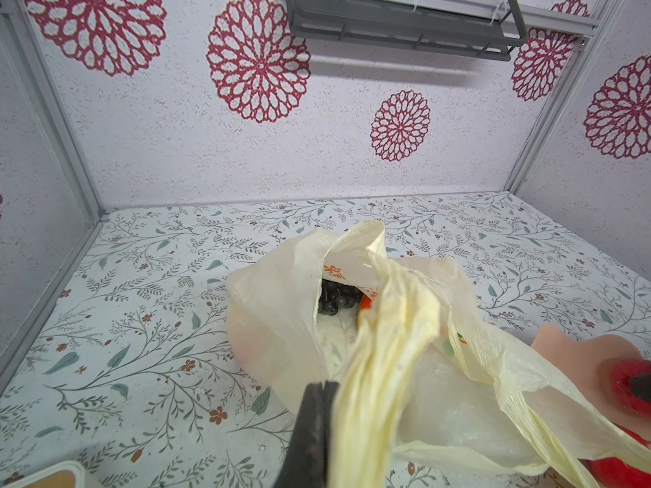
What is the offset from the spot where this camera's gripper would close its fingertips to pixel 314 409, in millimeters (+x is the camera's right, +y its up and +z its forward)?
(-4, 4, -16)

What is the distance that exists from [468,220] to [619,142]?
0.426 meters

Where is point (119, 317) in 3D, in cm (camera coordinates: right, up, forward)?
(-29.2, -9.8, 39.0)

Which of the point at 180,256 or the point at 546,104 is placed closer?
the point at 180,256

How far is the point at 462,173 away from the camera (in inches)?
33.74

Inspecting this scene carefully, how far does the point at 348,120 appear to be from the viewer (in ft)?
2.163

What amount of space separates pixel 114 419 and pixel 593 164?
44.10 inches

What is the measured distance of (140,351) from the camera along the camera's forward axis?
0.356 m

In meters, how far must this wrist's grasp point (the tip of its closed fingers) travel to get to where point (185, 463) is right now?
0.275

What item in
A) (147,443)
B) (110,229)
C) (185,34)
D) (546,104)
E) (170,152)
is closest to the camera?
(147,443)

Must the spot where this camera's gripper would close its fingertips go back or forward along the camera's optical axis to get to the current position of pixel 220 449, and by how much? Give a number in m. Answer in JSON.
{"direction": "forward", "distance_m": 0.190}

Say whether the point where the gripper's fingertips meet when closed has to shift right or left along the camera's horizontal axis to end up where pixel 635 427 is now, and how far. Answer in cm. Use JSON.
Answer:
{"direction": "right", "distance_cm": 35.7}

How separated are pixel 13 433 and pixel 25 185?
350 millimetres

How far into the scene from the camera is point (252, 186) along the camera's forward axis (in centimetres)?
68.4

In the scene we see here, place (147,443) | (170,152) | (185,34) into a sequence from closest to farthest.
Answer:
(147,443) < (185,34) < (170,152)

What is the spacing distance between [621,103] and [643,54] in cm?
9.5

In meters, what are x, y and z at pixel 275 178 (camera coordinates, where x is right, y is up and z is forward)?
(-0.127, 0.155, 0.691)

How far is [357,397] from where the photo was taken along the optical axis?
0.077 metres

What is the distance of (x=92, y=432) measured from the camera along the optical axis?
0.938 ft

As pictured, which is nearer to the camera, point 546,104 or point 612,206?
point 612,206

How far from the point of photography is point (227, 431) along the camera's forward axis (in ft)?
0.980

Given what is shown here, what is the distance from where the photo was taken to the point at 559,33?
679 millimetres

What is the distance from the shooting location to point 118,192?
0.608 meters

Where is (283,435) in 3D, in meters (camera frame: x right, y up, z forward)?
(-0.045, -0.196, 0.299)

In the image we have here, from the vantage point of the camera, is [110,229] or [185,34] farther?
[110,229]

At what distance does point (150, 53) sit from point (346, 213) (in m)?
0.471

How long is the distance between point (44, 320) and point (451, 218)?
0.777 meters
